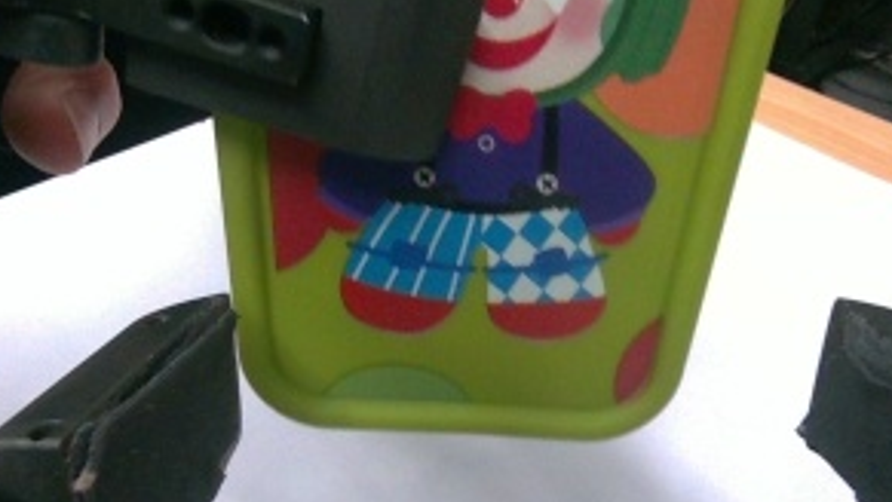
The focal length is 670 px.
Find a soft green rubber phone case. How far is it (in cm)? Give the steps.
Location: (467, 286)
Edges: (222, 182), (731, 182)
Size in the image = 731 - 222 = 509 px
Actual size: about 6.8 cm
Distance = focal length * actual size / size in the image = 670 * 6.8 / 509 = 9.0 cm
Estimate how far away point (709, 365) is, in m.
0.273
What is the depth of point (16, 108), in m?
0.088
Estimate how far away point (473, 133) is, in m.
0.084
